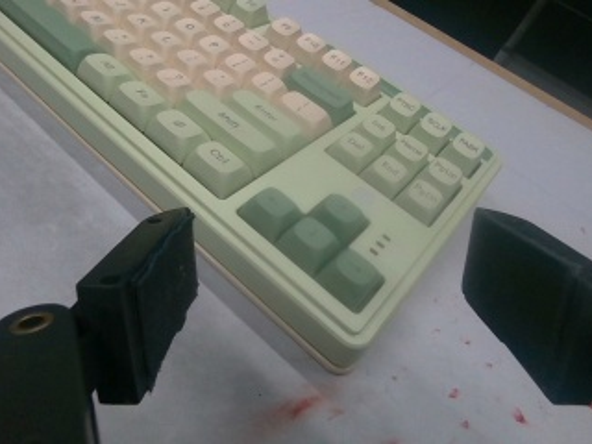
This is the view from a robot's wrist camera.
Compare the depth of the surface at <350, 104> and the surface at <60, 259>; which is closer to the camera? Reply in plain English.
=> The surface at <60, 259>.
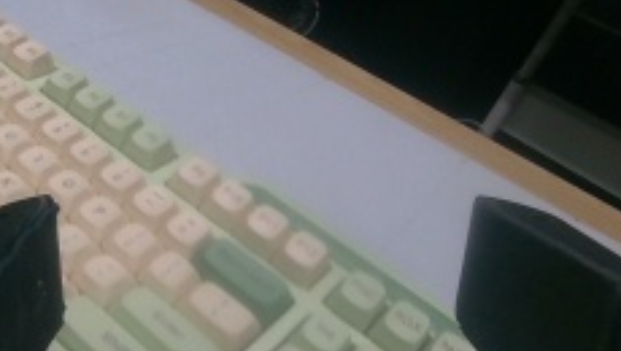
Compare the depth of the surface at <395, 36> and the surface at <603, 317>; which is closer to the camera? Reply in plain English.
=> The surface at <603, 317>.
